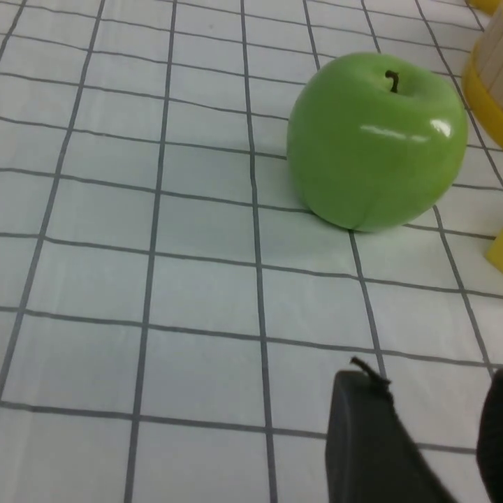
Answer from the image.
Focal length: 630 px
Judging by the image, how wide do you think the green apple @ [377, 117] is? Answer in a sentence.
In reality, the green apple @ [377, 117] is 0.077 m wide.

